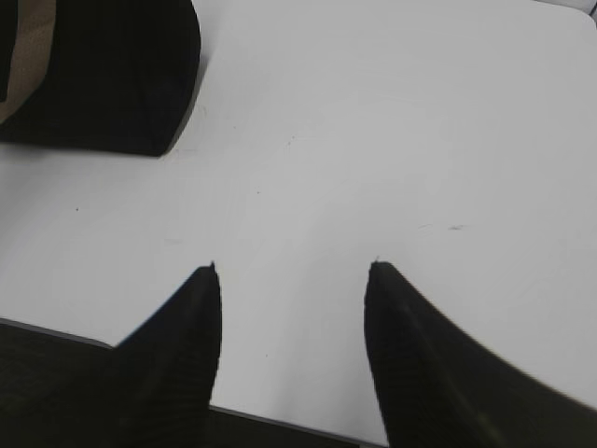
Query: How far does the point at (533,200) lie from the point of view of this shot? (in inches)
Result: I'd estimate 16.5 in.
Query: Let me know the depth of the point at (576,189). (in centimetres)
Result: It's roughly 42.9 cm from the lens.
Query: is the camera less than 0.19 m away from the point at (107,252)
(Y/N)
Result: N
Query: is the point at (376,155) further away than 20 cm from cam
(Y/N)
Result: Y
